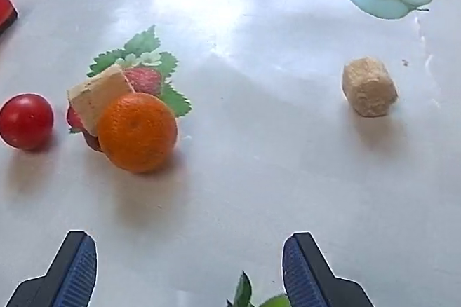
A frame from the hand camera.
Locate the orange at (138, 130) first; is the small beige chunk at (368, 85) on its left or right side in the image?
right
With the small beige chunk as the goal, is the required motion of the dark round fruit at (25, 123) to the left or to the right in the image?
right
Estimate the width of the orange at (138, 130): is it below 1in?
nope
